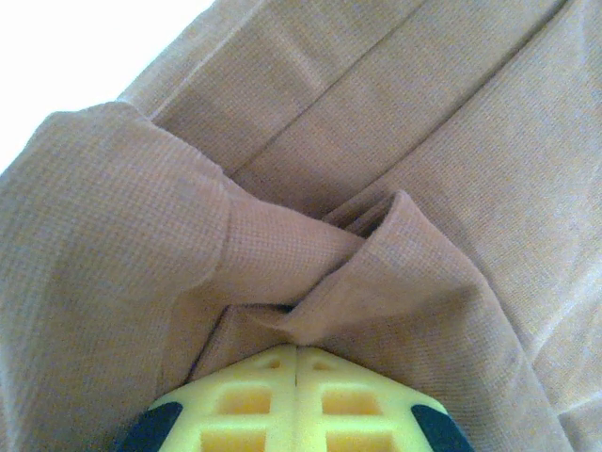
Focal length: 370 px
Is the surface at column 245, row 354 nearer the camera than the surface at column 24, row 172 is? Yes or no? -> no
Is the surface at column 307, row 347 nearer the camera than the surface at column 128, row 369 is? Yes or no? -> no
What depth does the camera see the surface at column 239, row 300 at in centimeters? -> roughly 7.2 cm
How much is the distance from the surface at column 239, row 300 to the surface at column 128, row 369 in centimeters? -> roughly 2.2 cm
